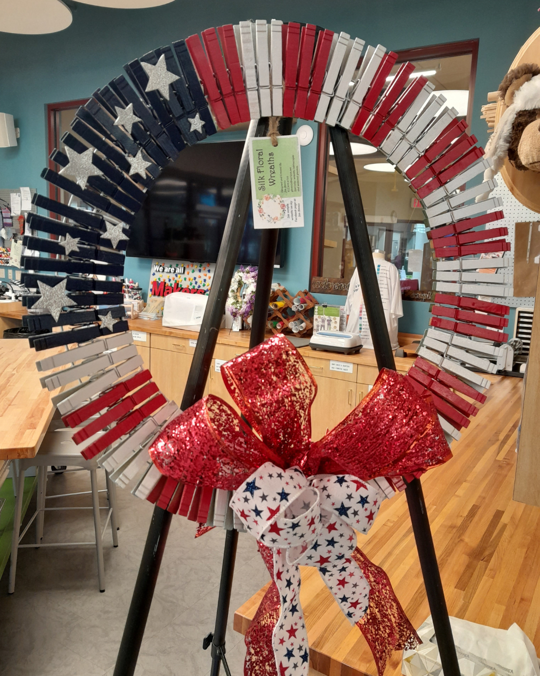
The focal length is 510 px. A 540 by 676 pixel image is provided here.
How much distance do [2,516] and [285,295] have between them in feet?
7.10

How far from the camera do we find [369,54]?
1.91 feet

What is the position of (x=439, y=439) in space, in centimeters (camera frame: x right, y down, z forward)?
(18, 11, 53)

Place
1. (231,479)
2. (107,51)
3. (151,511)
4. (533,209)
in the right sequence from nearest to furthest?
1. (231,479)
2. (533,209)
3. (151,511)
4. (107,51)

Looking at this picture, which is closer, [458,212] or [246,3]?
[458,212]

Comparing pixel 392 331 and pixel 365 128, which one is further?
pixel 392 331

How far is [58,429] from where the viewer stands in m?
2.47

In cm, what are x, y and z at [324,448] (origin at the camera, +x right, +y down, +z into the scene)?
(6, 12, 55)

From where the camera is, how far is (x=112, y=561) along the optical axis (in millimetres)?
2391

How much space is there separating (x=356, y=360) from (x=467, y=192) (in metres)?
2.28

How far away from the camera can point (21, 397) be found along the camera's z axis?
210 centimetres

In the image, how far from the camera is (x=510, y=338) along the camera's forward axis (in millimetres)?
2898

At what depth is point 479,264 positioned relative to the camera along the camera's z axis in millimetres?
621

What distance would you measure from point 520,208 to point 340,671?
8.14 feet

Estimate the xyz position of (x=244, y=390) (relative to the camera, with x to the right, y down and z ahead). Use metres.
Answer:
(-0.02, 0.05, 0.51)

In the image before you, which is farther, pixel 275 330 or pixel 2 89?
pixel 2 89

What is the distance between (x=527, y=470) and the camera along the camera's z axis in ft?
2.77

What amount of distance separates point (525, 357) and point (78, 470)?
278 cm

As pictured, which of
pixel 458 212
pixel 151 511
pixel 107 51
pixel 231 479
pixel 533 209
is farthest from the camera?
pixel 107 51

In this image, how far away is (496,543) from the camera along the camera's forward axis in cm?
125

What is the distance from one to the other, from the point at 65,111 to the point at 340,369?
3892 millimetres

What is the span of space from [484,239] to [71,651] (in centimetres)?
203

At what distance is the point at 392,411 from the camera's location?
531 millimetres
